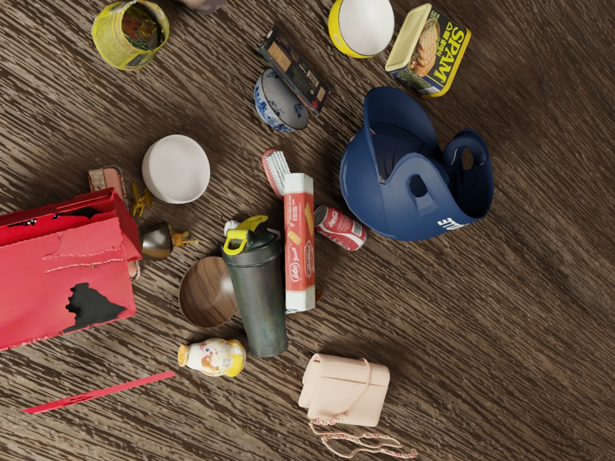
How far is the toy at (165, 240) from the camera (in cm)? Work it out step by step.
Edges: (142, 255), (198, 241)
Physical span parallel to the image plane ≈ 9.0 cm
Span in pixels = sqrt((198 - 142)^2 + (255 - 241)^2) = 58 px
Focal length ≈ 590 px
Distance = focal length * physical span / span in pixels = 590 * 9.0 / 58 = 91.6 cm
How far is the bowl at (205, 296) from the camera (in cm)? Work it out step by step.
Edges: (208, 256), (208, 327)
Physical span parallel to the image plane ≈ 11.7 cm
Span in pixels = 327 - 256 = 71 px
Distance = focal length * physical span / span in pixels = 590 * 11.7 / 71 = 97.2 cm
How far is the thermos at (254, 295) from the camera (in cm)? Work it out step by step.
Edges: (251, 216), (259, 357)
Physical span parallel to the image plane ≈ 22.9 cm
Span in pixels = sqrt((259 - 251)^2 + (357 - 216)^2) = 141 px
Distance = focal length * physical span / span in pixels = 590 * 22.9 / 141 = 95.8 cm
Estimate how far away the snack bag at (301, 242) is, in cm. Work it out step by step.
Edges: (298, 172), (300, 311)
Physical span parallel to the image plane ≈ 22.8 cm
Span in pixels = sqrt((300 - 298)^2 + (311 - 172)^2) = 139 px
Distance = focal length * physical span / span in pixels = 590 * 22.8 / 139 = 96.8 cm
